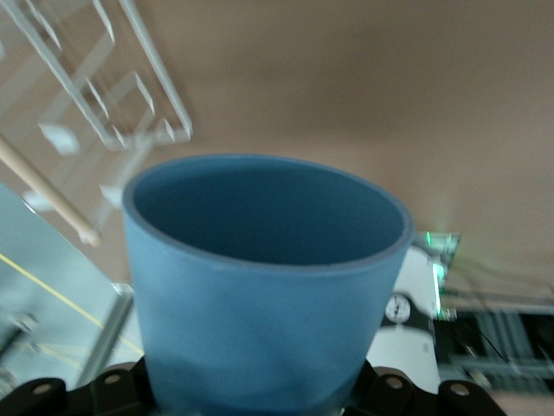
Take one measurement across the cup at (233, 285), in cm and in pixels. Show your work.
Physical size ≈ 6.8 cm
Edge pixels: (133, 285), (393, 285)
Size in pixels = 393 - 133 = 260 px
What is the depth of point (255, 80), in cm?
37.8
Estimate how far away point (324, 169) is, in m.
0.128
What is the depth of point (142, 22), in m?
0.343
